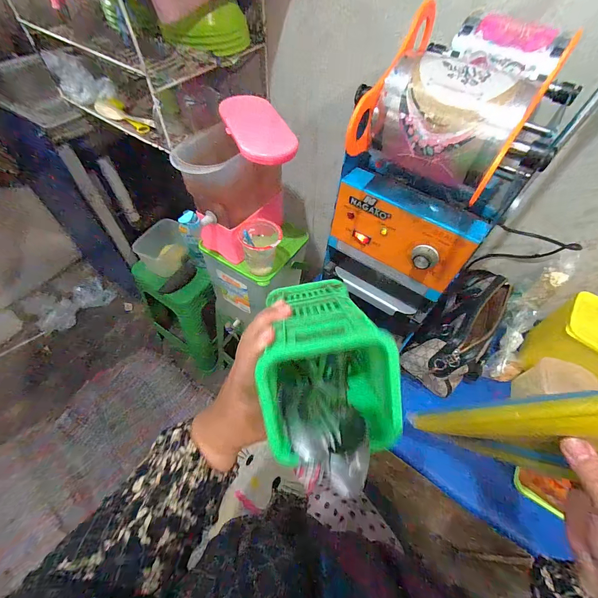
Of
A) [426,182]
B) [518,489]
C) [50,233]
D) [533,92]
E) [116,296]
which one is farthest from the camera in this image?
[116,296]

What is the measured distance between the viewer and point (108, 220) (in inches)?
39.68

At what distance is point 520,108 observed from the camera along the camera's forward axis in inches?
10.05

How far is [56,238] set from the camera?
1272 mm

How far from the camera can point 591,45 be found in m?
0.391

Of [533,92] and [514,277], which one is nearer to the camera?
[533,92]

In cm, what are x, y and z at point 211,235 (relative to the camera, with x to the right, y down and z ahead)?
(-20.2, -14.6, 68.5)

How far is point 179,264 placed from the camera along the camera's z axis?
3.462 ft

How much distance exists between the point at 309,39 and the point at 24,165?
3.666 ft

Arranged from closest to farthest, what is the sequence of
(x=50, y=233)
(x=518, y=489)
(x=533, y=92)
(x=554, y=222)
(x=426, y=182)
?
(x=533, y=92), (x=426, y=182), (x=518, y=489), (x=554, y=222), (x=50, y=233)

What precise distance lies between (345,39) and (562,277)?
26.90 inches

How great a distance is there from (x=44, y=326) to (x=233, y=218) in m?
1.365

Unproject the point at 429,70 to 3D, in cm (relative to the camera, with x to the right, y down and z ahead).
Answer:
(12.4, -21.6, 28.0)

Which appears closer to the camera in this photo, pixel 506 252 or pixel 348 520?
pixel 348 520

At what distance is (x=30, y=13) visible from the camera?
0.788 meters

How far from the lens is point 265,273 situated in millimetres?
683

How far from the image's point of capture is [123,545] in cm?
24.4

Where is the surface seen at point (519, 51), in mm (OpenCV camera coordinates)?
(280, -313, 374)

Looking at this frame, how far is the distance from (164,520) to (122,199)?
4.034ft

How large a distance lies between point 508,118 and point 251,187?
1.507ft

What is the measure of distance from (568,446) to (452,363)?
27.6 centimetres

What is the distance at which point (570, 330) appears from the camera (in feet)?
1.717

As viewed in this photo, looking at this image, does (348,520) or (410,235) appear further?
(410,235)
